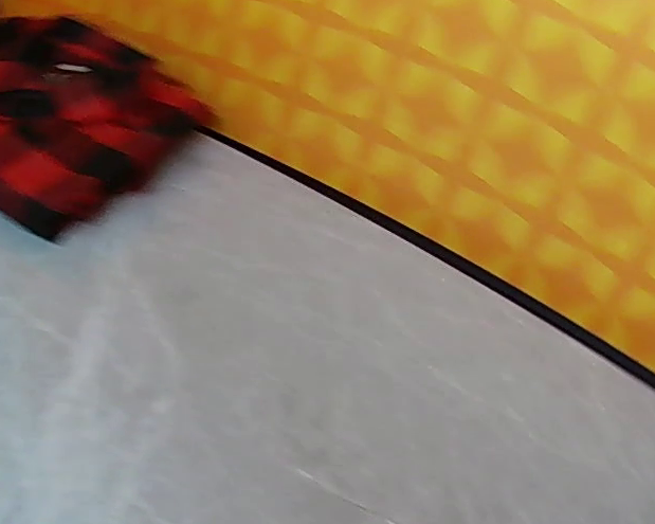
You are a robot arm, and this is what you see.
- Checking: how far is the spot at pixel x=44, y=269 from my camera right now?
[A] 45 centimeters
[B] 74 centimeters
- A
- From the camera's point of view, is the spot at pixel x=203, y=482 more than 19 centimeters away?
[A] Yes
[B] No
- A
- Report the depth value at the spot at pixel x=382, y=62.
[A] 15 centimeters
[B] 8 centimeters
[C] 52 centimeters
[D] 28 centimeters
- C
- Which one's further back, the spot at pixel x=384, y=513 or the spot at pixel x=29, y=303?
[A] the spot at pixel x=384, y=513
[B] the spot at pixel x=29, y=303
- B
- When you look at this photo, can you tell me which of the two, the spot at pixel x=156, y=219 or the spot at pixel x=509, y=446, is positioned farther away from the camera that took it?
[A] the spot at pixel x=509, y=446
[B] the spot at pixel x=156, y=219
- B
